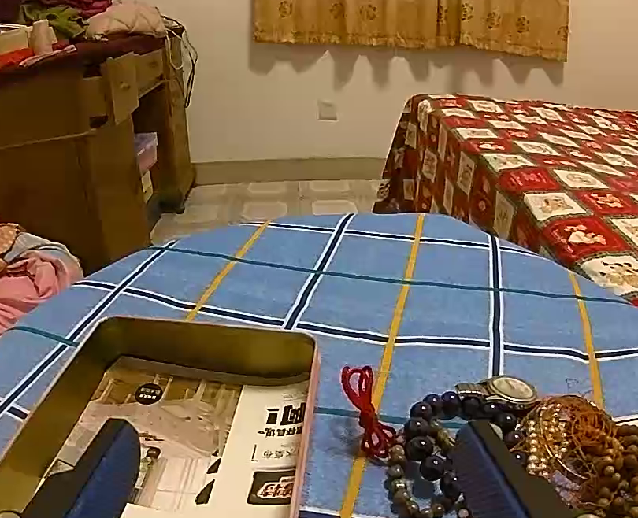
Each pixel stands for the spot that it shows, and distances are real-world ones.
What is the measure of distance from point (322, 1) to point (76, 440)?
210.8 cm

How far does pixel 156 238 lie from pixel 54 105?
898mm

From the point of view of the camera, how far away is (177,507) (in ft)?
0.739

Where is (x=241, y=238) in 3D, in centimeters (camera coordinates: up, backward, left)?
(2.1, -48.7, 7.8)

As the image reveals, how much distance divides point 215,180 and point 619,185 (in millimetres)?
1979

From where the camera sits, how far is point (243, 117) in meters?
2.256

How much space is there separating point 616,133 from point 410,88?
1.258 metres

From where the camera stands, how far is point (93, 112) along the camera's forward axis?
1.060 metres

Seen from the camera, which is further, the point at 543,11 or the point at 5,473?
the point at 543,11

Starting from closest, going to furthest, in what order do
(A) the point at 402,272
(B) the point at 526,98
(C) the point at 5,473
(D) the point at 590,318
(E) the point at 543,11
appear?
(C) the point at 5,473 < (D) the point at 590,318 < (A) the point at 402,272 < (E) the point at 543,11 < (B) the point at 526,98

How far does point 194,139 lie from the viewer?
90.36 inches

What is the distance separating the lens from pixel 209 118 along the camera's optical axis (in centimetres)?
224.5

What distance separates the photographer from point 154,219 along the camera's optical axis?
1.963m

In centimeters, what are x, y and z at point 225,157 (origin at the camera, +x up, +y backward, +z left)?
(51.3, -235.5, 46.0)

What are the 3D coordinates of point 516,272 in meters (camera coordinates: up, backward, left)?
(-0.011, -0.427, -0.185)

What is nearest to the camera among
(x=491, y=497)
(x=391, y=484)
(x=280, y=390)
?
(x=491, y=497)

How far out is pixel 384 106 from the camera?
2263mm

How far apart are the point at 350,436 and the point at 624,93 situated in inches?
106.65

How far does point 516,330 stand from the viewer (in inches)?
14.05

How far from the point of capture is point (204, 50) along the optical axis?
2.072 metres

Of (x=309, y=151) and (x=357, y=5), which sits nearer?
(x=357, y=5)

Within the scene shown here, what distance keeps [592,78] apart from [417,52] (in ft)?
3.177

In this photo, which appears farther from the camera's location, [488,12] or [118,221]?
[488,12]
